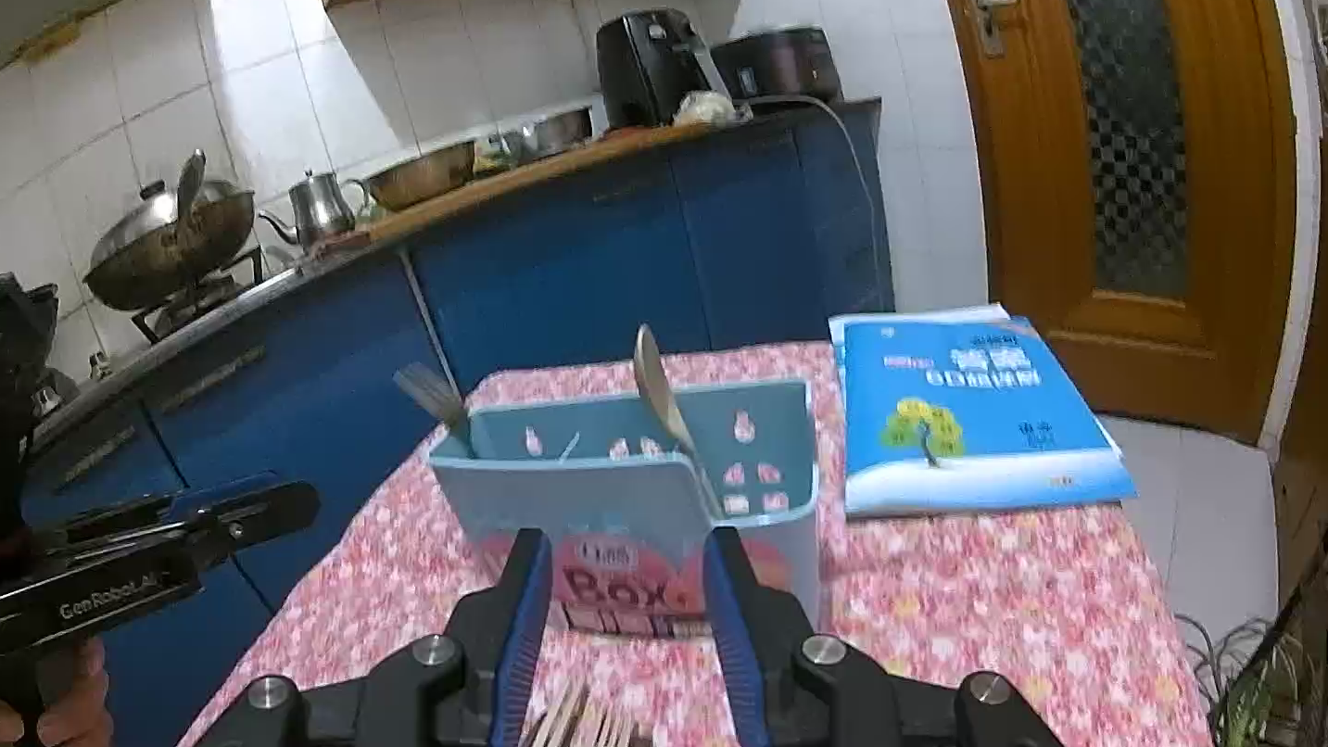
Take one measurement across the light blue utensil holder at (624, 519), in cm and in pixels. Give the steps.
Real size: about 18.7 cm
Opposite edges: (465, 533), (817, 498)
Size in the image = sqrt((817 - 465)^2 + (533 - 498)^2) = 354 px
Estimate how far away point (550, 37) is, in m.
1.216
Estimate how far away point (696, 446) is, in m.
0.291
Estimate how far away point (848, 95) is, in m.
1.299
